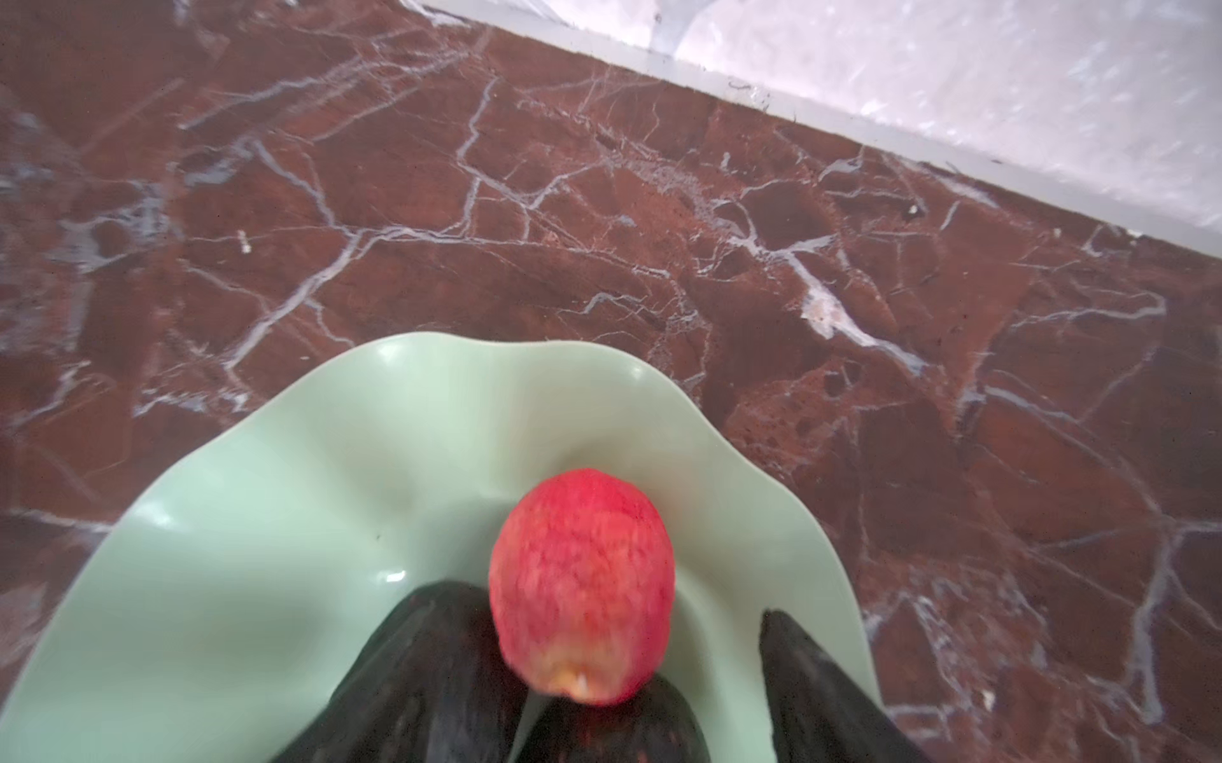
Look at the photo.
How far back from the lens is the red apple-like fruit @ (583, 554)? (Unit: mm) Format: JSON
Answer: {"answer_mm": 115}
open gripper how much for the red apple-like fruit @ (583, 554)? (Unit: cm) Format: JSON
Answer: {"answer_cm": 5}
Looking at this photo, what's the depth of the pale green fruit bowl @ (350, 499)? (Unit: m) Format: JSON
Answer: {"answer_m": 0.15}
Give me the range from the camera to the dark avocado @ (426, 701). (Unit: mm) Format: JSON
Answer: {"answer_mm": 86}
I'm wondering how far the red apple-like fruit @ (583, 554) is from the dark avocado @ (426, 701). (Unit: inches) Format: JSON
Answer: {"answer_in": 2}
